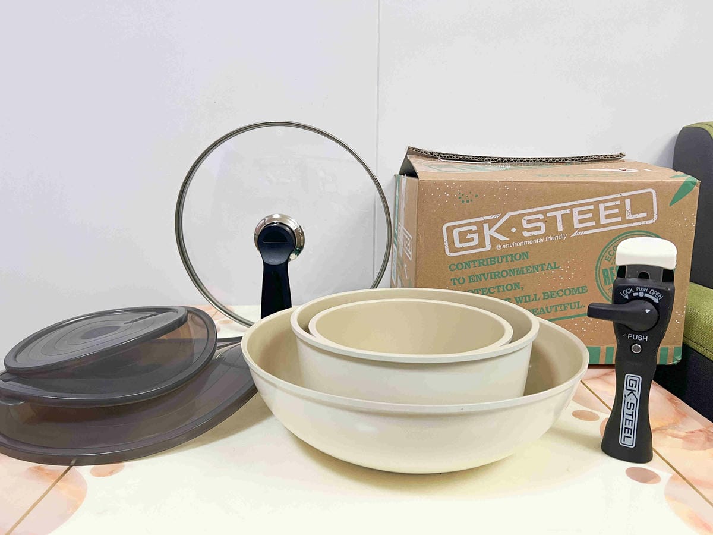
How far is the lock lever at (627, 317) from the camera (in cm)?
38.8
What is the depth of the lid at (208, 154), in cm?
66.3
